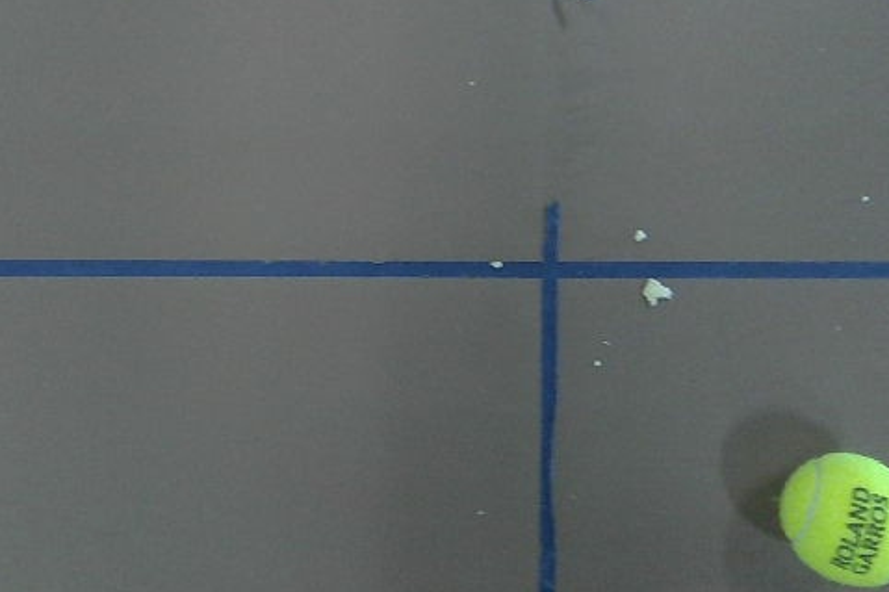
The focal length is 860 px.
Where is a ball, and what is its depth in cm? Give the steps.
Location: (852, 516)
Edge pixels: (852, 453), (852, 585)
Apparent size = 585 − 453 = 132 px
Actual size ≈ 6.3 cm
Depth = focal length × actual size ÷ apparent size = 860 × 6.3 ÷ 132 = 41.0 cm
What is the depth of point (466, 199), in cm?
49.4
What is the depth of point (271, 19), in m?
0.500
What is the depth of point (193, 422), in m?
0.488
